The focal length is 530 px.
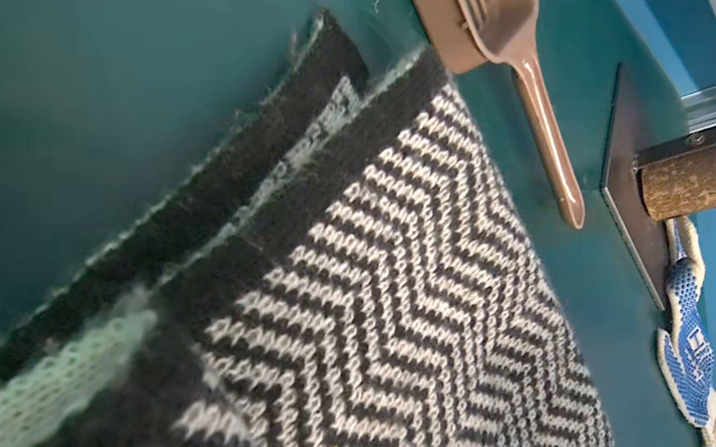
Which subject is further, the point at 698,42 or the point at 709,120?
the point at 709,120

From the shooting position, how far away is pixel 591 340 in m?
0.312

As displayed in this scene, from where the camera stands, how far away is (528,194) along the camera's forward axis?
28.1cm

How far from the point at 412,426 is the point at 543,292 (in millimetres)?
94

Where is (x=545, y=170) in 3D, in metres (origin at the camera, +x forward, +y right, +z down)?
(0.299, 0.103, -0.026)

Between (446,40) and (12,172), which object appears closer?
(12,172)

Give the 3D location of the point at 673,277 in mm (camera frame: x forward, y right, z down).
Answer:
(434, 257, 44)

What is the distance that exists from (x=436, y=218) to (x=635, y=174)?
309mm

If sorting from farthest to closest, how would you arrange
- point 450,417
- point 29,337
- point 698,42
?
point 698,42
point 450,417
point 29,337

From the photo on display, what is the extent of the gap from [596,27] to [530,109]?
18.5 centimetres

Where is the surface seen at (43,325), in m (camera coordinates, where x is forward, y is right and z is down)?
(0.107, -0.065, 0.020)

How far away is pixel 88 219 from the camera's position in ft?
0.392

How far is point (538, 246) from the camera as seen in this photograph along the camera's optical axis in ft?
0.919

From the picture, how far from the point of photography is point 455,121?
0.188m

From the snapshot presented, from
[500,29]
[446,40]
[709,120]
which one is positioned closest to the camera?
[446,40]

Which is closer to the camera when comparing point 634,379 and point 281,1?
point 281,1

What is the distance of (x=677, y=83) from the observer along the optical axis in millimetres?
556

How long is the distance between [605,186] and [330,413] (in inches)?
11.60

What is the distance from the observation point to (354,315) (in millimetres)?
144

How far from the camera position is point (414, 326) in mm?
160

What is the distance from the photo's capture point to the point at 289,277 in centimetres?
13.3

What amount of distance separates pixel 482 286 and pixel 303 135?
0.080m

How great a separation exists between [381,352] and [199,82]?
3.40 inches
